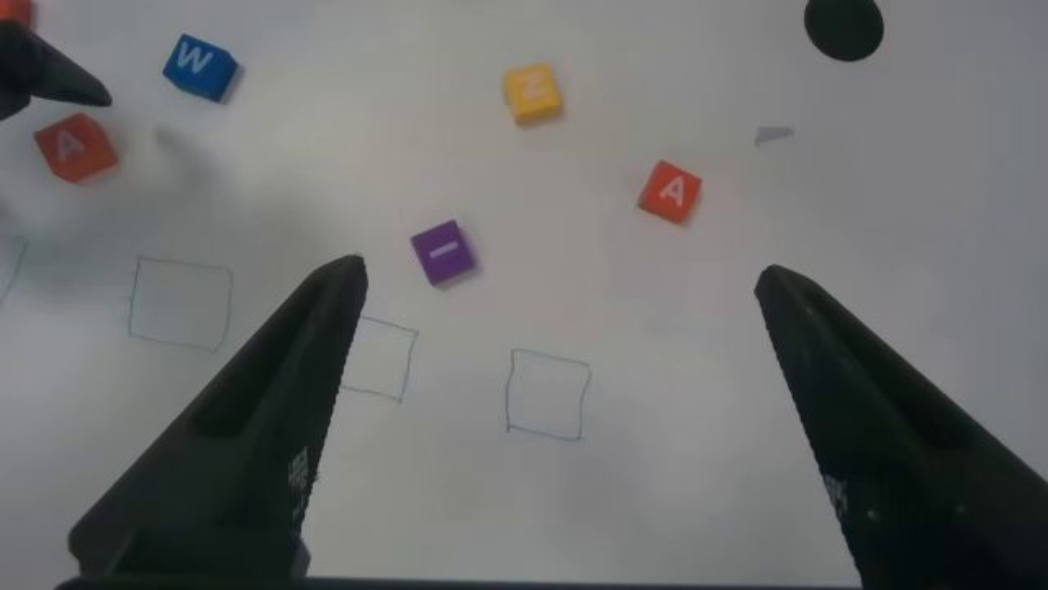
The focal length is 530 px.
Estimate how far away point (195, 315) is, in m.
0.319
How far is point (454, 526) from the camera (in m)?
0.315
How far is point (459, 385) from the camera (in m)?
0.326
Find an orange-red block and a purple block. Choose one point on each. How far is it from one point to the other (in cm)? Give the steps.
Orange-red block: at (675, 186), depth ≈ 33.6 cm
Purple block: at (442, 251), depth ≈ 31.9 cm
Difference across the image ≈ 15.1 cm
Depth difference = 33.6 - 31.9 = 1.7 cm
Total distance = √(difference across the image² + depth difference²) = √(15.1² + 1.7²) = 15.2 cm
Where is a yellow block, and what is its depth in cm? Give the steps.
Pixel: (533, 95)
Opposite edges: (524, 67), (540, 118)
Apparent size = √((540 - 524)² + (118 - 67)²) = 53 px
Real size ≈ 3.5 cm
Distance from the camera = focal length · real size / apparent size = 530 · 3.5 / 53 = 35.0 cm
